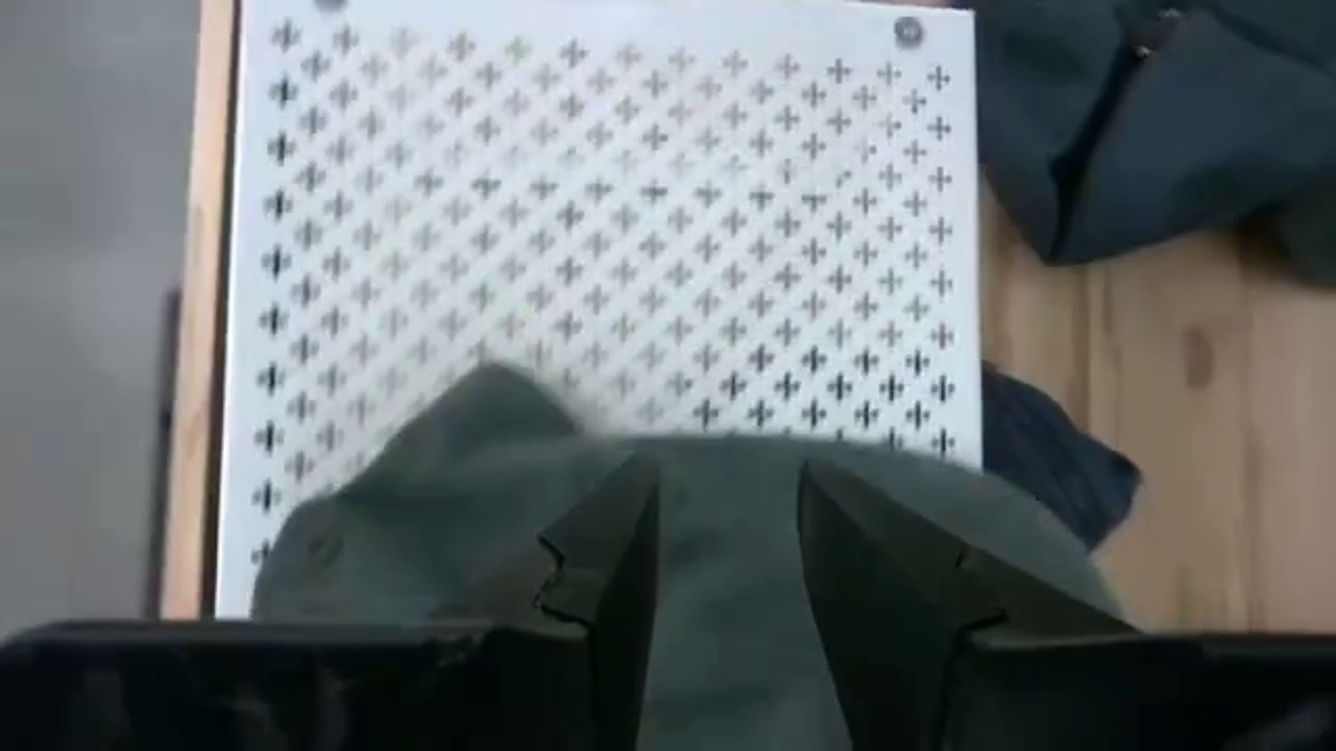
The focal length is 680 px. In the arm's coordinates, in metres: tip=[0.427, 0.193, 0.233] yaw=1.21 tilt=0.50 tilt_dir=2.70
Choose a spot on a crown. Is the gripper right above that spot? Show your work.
Crown: at (723, 551)
Spot straight below the gripper: (698, 492)
Error right in the image ≈ 0.006 m
Error up in the image ≈ -0.016 m
Image right, in the arm's axes = (cos(yaw), sin(yaw)) = (cos(1.21), sin(1.21)) = (0.353, 0.936)
Image up, in the arm's axes = (-sin(yaw), cos(yaw)) = (-0.936, 0.353)
Move = error right · image right + error up · image up = 0.006 · (0.353, 0.936) + (-0.016) · (-0.936, 0.353) = (0.017, 0.000) m
Target = tip + move = (0.427, 0.193) + (0.017, 0.000) = (0.444, 0.193) m
Distance to move = √(0.017² + 0.000²) = 0.017 m
Lined up (within 0.02 m)? 0.017 < 0.02, so yes
